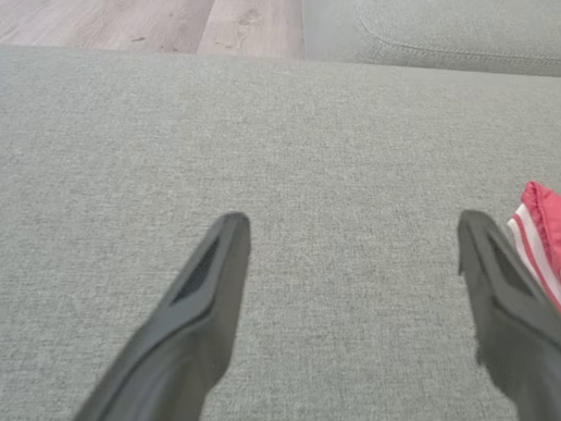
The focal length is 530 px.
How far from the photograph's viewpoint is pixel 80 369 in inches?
8.22

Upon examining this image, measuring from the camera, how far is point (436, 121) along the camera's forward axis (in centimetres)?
35.2

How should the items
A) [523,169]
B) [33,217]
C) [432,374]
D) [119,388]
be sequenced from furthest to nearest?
[523,169] → [33,217] → [432,374] → [119,388]

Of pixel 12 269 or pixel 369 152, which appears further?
pixel 369 152

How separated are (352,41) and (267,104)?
337 millimetres

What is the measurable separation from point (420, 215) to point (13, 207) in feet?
0.661

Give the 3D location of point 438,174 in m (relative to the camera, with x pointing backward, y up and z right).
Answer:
(-0.300, 0.021, 0.092)

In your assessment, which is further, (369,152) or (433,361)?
(369,152)

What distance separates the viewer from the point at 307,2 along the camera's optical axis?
3.592ft

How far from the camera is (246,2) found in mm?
1668

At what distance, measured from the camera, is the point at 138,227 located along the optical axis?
264mm

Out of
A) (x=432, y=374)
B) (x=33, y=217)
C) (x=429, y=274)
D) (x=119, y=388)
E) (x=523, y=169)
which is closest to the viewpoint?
(x=119, y=388)

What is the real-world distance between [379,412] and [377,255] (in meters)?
0.077

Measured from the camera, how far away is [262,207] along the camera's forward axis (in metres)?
0.276

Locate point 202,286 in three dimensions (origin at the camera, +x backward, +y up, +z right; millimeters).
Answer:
(-88, -12, -12)

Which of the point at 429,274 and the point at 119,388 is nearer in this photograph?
the point at 119,388

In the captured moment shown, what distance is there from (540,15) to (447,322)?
1.918 ft

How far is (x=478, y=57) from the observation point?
0.597m

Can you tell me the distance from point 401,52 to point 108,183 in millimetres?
425

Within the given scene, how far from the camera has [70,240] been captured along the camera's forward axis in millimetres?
257

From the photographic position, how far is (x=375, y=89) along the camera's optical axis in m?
0.395

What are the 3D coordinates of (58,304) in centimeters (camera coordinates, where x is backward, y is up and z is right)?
(-23.1, -3.8, -8.9)

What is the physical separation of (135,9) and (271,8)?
397 millimetres
